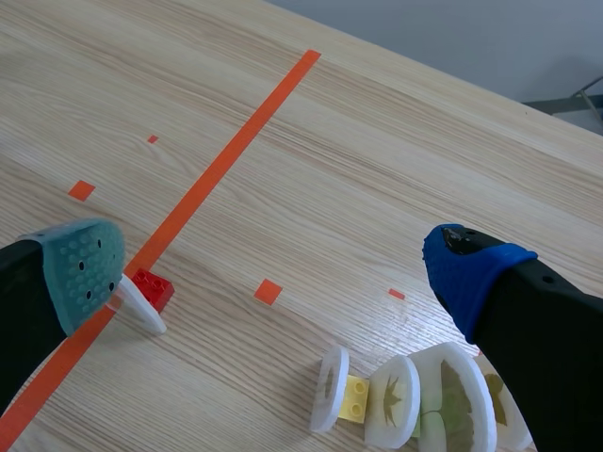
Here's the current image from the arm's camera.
(1) What depth does the camera see the point at [7, 322] at?
Options: 3 inches | 4 inches
Solution: 3 inches
(2) Tell me the distance from the camera to the point at [139, 382].
Options: 28 inches | 43 inches | 18 inches | 12 inches
Solution: 12 inches
(3) Camera-to-point at [133, 68] range?
Options: 18 inches | 30 inches
Solution: 18 inches
(4) Based on this photo, what's the distance between the point at [139, 382] and the point at [160, 174]?
Options: 16 inches | 8 inches
Solution: 8 inches
